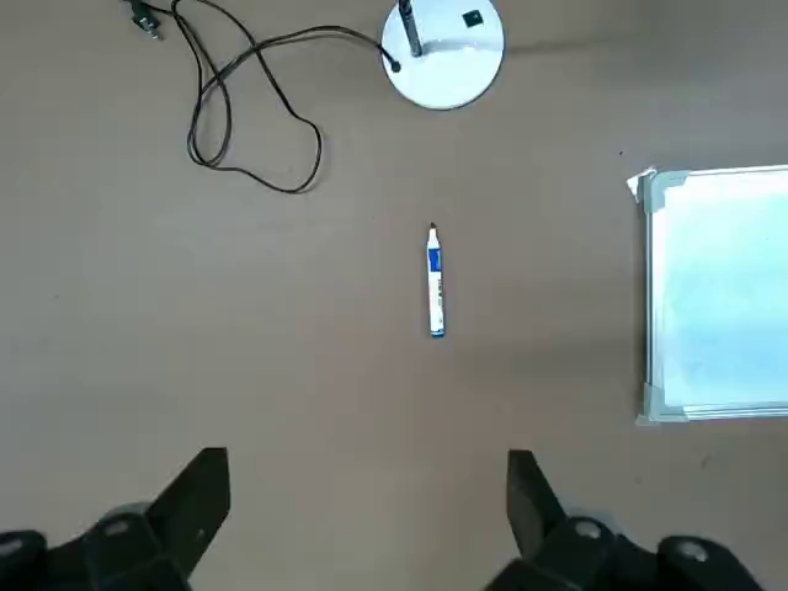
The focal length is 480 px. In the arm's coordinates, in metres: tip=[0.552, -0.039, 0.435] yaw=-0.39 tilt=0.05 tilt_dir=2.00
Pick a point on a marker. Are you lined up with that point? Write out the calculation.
Marker: pixel (434, 246)
Going straight down, the gripper lands at: (408, 311)
Offset right in the picture ≈ 0.031 m
Offset up in the picture ≈ 0.078 m
Picture right, in the arm's axes = (cos(yaw), sin(yaw)) = (cos(-0.39), sin(-0.39)) = (0.925, -0.380)
Picture up, in the arm's axes = (-sin(yaw), cos(yaw)) = (0.380, 0.925)
Move = offset right * picture right + offset up * picture up = 0.031 * (0.925, -0.380) + 0.078 * (0.380, 0.925) = (0.058, 0.060) m
Target = tip + move = (0.552, -0.039) + (0.058, 0.060) = (0.610, 0.021) m
Length of the move = sqrt(0.058^2 + 0.060^2) = 0.083 m
Lined up (within 0.02 m)? 0.083 >= 0.02, so no
